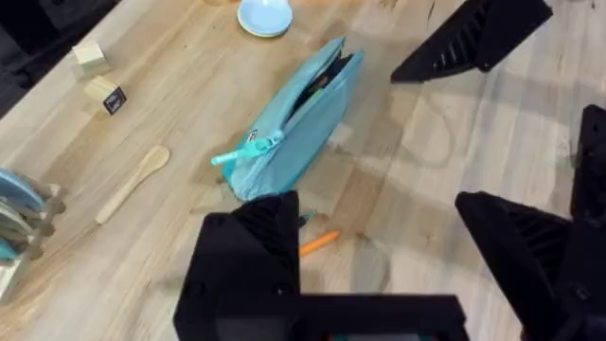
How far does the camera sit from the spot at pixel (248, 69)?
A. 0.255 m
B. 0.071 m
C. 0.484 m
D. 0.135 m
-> C. 0.484 m
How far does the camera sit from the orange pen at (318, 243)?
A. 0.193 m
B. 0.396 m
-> B. 0.396 m
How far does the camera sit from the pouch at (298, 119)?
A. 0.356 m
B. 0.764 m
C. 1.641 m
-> A. 0.356 m
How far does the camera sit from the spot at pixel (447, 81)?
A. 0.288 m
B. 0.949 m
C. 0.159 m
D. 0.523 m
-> D. 0.523 m
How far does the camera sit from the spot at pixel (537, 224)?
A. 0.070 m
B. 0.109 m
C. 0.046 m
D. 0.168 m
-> D. 0.168 m
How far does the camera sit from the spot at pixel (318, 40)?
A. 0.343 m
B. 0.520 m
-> B. 0.520 m
